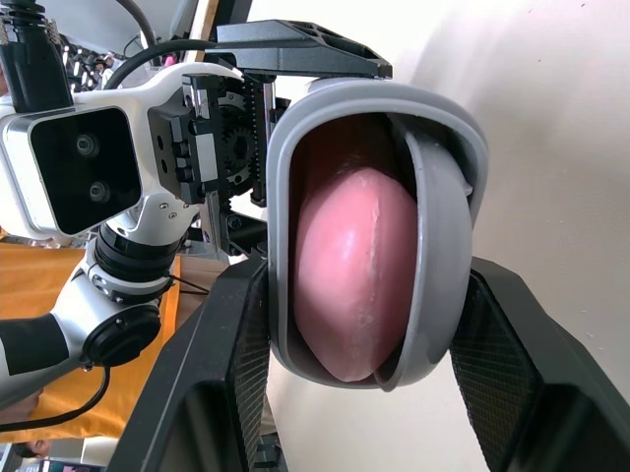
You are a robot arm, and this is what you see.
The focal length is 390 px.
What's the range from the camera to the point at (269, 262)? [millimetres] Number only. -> 76
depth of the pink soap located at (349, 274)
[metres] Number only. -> 0.064
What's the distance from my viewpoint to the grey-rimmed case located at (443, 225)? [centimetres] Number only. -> 6.3
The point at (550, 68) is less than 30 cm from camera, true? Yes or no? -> Yes.
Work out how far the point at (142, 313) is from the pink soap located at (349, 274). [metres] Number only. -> 0.270
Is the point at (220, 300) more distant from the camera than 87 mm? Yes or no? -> No.
